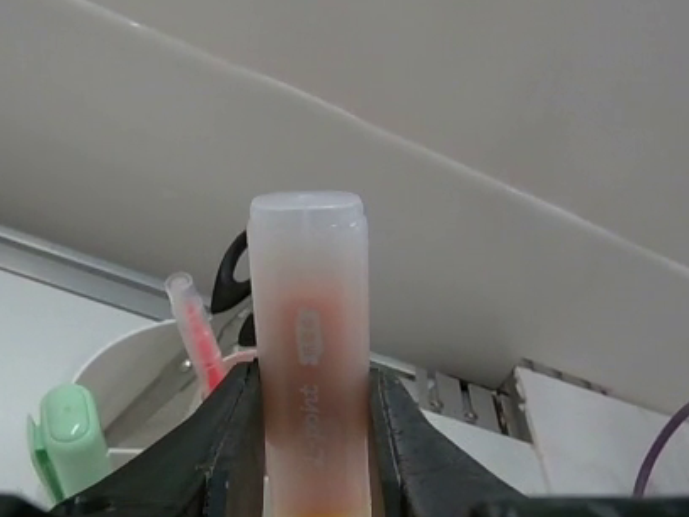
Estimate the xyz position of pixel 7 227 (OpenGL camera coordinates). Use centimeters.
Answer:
(-23.5, 2.1, -46.3)

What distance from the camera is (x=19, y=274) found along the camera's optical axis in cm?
42.2

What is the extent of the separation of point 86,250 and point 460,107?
0.912 ft

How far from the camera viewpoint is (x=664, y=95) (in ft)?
1.40

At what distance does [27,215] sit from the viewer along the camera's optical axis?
461mm

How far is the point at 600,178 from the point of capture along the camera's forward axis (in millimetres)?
457

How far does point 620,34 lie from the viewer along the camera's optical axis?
40.8 cm

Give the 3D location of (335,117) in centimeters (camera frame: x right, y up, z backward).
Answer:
(-0.6, 9.0, -43.3)

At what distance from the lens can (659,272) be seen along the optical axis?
0.49m

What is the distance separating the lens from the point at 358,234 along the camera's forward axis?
12.5cm

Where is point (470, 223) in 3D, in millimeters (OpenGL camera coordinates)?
(89, 24, -472)

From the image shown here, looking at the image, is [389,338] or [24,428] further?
[389,338]

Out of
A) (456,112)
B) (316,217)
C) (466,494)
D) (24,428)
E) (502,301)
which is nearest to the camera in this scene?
(466,494)

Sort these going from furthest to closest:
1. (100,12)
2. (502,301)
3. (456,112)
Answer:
(502,301)
(456,112)
(100,12)

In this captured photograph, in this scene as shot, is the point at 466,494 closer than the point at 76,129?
Yes

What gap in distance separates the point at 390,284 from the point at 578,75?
0.19 meters

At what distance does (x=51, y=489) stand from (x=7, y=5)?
327mm

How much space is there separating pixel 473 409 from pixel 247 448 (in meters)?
0.42

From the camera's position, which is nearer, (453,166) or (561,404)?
(453,166)

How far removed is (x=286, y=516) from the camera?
0.14 metres

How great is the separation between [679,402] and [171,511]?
0.59 metres

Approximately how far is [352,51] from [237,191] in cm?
12.1

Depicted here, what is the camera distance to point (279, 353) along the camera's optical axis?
0.423 ft
